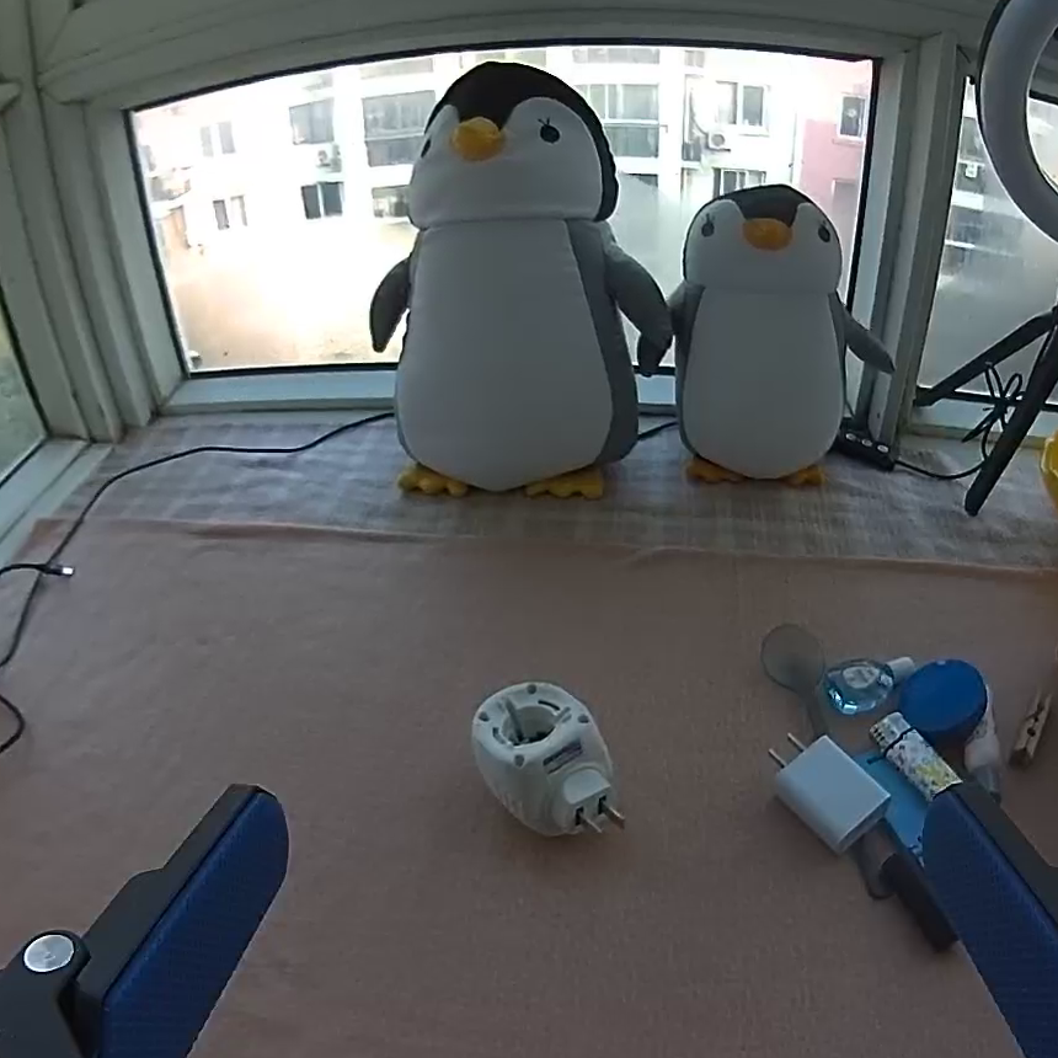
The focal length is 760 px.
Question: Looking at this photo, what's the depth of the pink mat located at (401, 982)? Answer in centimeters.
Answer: 27.8cm

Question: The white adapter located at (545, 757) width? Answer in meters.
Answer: 0.057m

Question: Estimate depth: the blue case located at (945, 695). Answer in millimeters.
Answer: 367mm

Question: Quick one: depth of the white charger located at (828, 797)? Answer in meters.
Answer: 0.322m

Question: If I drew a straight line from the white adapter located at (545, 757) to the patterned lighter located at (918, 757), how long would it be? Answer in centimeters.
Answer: 18.6cm

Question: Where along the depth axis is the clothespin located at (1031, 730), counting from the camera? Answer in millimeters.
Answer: 361mm

